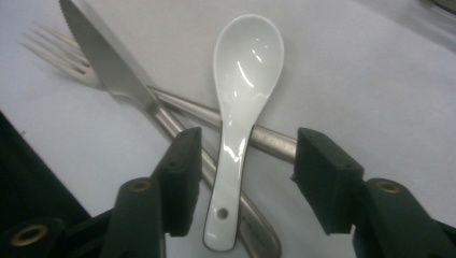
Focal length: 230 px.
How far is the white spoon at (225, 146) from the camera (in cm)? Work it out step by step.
Physical size ~ 13.7 cm
Edges: (204, 234), (259, 16)
Size in pixels = sqrt((259 - 204)**2 + (234 - 16)**2) = 225 px
Distance = focal length * physical size / size in pixels = 230 * 13.7 / 225 = 14.0 cm
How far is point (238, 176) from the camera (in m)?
0.14
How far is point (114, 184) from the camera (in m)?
0.14
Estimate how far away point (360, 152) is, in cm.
13.6
